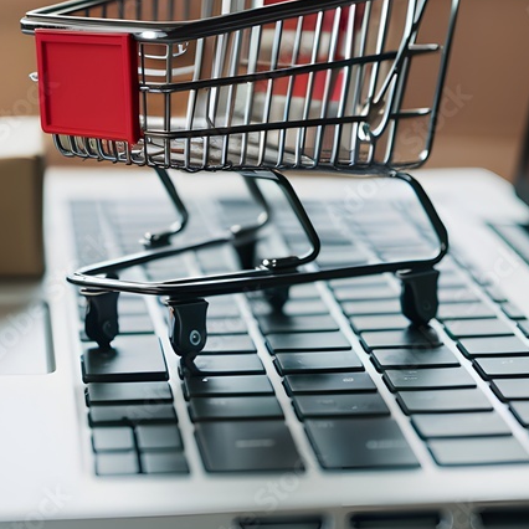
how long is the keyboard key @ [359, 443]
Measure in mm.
around 18 mm

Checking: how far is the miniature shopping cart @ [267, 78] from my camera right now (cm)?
Estimated at 33.9 cm.

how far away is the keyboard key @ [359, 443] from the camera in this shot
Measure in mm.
It's 288 mm away.

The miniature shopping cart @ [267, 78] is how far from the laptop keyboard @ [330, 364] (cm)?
~5.7 cm

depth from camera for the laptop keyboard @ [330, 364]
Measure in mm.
Its depth is about 322 mm.

